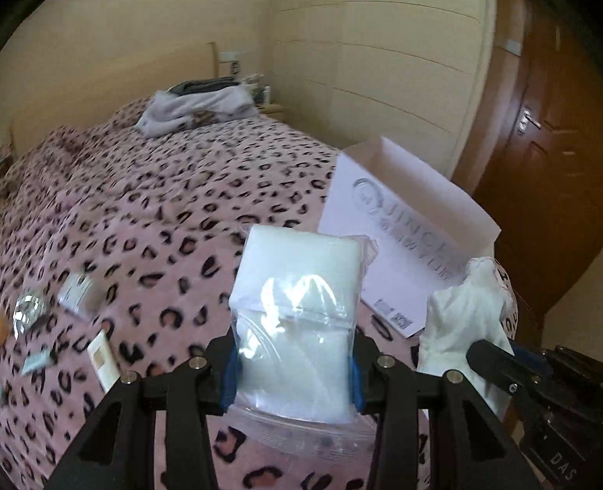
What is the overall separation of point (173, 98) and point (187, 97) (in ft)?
0.204

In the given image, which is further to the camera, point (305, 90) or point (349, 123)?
point (305, 90)

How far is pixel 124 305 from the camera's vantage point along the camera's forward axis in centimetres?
26.2

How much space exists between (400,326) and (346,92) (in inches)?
52.06

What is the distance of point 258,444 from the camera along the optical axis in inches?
7.15

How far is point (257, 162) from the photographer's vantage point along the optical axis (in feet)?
1.900

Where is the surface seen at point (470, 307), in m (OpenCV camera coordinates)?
(0.094, 0.033, 0.103)

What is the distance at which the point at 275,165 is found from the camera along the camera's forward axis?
0.570 m

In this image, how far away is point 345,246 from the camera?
0.107 metres

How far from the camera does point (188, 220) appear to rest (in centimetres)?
39.9

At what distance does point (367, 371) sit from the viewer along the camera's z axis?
0.073 m

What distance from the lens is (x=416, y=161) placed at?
0.882 feet

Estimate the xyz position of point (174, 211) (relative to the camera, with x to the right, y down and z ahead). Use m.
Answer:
(-0.247, -0.068, 0.417)

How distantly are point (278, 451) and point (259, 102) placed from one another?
6.605ft

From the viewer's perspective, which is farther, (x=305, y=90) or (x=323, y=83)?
(x=305, y=90)

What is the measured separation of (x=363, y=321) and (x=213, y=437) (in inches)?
9.48

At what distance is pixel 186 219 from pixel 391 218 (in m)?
0.351

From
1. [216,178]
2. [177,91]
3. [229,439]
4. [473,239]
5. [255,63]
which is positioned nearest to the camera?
[229,439]

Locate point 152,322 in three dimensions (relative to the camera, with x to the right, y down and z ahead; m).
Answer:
(-0.192, 0.099, 0.253)

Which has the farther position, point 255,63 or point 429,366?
point 255,63

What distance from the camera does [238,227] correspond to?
391 millimetres

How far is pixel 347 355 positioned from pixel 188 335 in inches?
9.31

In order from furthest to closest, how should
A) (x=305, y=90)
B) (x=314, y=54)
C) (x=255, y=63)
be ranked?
(x=255, y=63), (x=305, y=90), (x=314, y=54)
